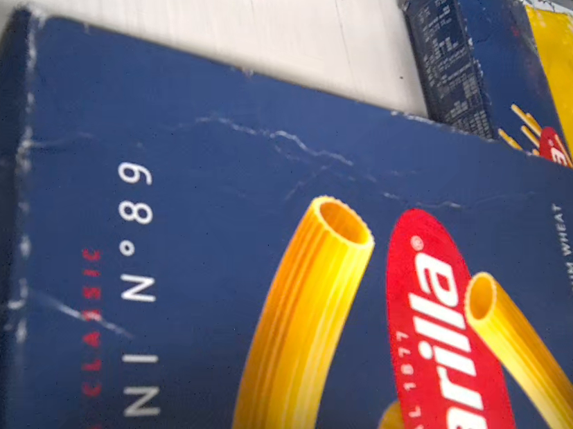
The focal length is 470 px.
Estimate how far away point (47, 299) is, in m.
0.07
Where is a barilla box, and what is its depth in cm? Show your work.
Position in the image: (472, 41)
Edges: (422, 89), (538, 53)
Size in the image = √((538 − 422)² + (89 − 53)²) = 121 px
Physical size ≈ 6.3 cm
Depth = focal length × physical size / size in the image = 470 × 6.3 / 121 = 24.5 cm
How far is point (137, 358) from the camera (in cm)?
7.8
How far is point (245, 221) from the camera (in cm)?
10.0
